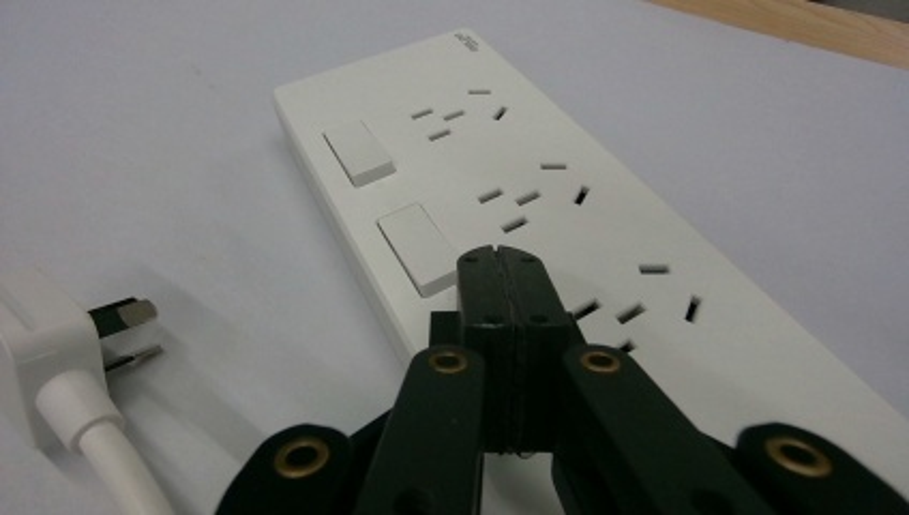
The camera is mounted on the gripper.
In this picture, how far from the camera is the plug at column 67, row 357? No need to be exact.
The depth is 10 centimetres.

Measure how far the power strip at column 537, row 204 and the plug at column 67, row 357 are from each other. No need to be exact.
I get 12 centimetres.

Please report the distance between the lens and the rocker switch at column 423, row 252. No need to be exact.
It's about 12 centimetres away.

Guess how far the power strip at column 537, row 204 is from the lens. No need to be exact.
Around 13 centimetres.

